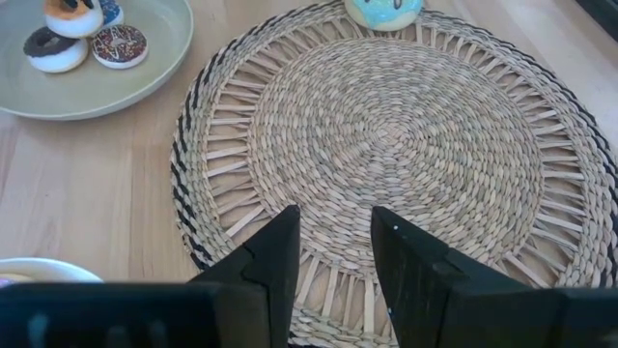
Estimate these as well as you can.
In this image, the donut located at 56,52 sits on the gripper's left.
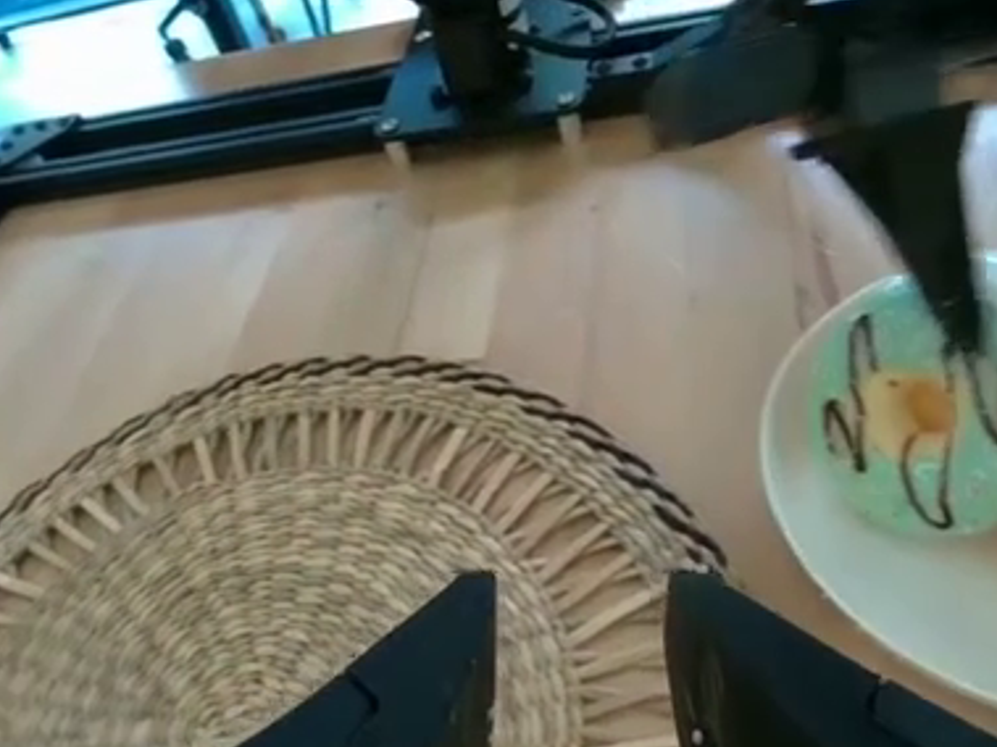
In this image, the green-iced donut sits on the gripper's right.
